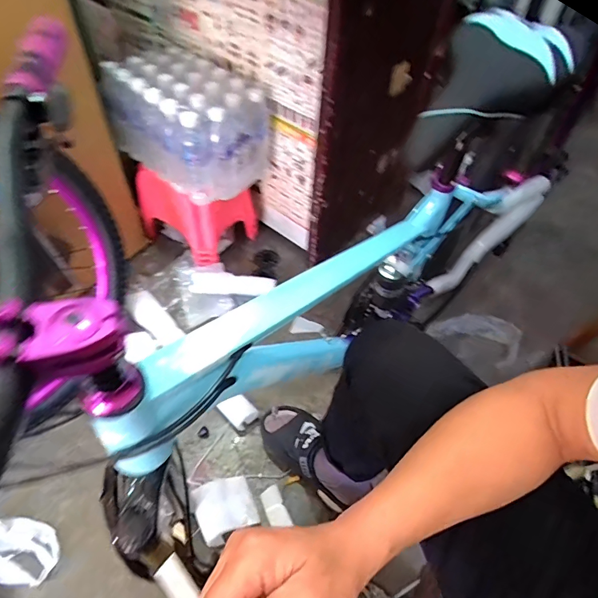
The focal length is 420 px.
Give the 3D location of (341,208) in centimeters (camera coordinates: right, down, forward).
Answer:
(12.1, -25.7, 118.3)

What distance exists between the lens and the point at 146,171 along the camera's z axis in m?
1.072

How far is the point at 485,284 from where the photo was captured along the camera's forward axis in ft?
4.057

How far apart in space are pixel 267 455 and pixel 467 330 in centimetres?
63.4

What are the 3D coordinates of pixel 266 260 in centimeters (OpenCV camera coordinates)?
(-9.9, -11.9, 127.5)

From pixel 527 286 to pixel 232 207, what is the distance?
937 millimetres

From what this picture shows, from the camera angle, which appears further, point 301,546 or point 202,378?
point 202,378

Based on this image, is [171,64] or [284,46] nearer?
[284,46]

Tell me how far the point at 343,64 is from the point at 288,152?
0.235m

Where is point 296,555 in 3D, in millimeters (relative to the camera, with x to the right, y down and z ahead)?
(-1, 160, 260)

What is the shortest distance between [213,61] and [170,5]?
0.173 metres

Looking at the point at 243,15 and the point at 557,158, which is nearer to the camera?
the point at 243,15

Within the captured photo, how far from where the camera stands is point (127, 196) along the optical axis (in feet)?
3.602

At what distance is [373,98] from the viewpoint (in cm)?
89.0

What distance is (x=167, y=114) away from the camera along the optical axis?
873mm

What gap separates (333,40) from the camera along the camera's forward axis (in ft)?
2.305

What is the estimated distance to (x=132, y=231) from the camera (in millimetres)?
1169

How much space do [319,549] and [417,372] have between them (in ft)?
0.726

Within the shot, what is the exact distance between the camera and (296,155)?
1.025 metres

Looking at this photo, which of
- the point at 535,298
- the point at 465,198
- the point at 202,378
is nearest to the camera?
the point at 202,378

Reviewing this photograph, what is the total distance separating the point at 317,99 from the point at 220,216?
0.440 meters

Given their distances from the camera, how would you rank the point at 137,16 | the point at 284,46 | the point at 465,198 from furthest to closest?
the point at 137,16, the point at 284,46, the point at 465,198

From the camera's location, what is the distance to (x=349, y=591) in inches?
10.47
